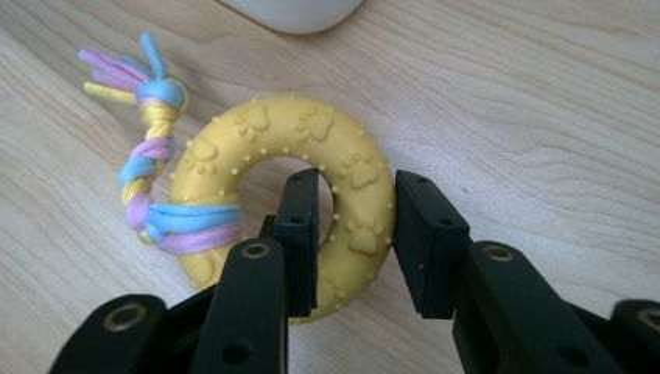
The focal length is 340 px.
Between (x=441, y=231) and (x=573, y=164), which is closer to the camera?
(x=441, y=231)

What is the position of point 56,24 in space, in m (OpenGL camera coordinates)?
(-0.140, 0.084, -0.173)

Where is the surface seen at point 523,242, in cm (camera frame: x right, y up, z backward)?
(7.8, -2.2, -13.6)

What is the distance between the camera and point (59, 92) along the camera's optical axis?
163mm

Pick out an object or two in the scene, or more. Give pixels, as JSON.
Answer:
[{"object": "yellow ring toy", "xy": [358, 197]}, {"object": "braided rope", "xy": [151, 167]}]

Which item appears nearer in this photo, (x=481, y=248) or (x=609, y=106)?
(x=481, y=248)

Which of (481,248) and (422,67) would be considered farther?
(422,67)

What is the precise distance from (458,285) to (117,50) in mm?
186

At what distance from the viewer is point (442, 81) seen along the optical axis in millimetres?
153

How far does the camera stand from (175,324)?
63mm

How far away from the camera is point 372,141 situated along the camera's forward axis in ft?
0.31

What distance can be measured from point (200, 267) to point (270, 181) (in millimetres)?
61

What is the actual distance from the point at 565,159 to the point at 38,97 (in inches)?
9.64

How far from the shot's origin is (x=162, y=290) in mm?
139

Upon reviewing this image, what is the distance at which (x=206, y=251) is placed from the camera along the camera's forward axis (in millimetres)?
90

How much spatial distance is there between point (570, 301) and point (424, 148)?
0.08 metres

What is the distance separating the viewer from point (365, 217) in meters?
0.09

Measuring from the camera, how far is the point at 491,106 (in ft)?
0.49
